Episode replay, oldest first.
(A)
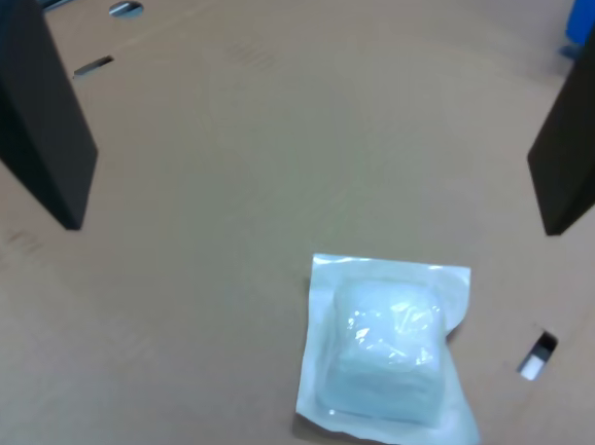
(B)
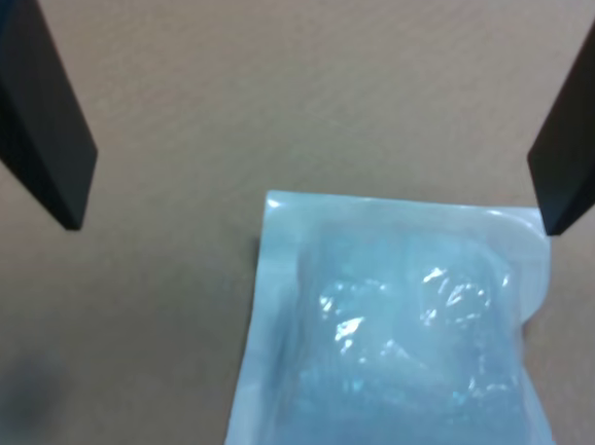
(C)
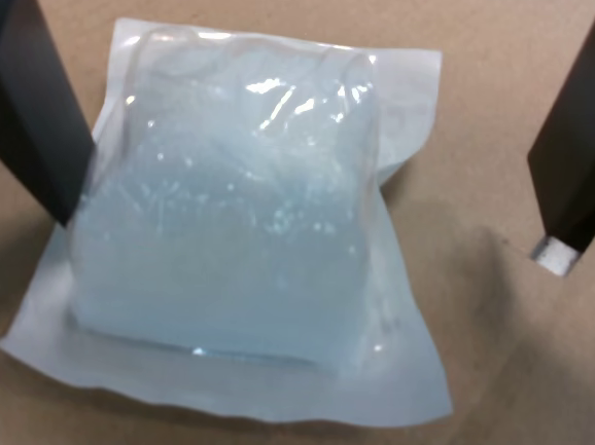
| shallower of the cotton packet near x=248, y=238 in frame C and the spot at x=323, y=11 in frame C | The cotton packet near x=248, y=238 in frame C. |
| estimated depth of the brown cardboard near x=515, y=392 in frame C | 108 millimeters. |
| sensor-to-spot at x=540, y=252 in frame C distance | 128 millimeters. |
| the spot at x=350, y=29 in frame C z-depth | 170 millimeters. |
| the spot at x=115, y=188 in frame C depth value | 89 millimeters. |
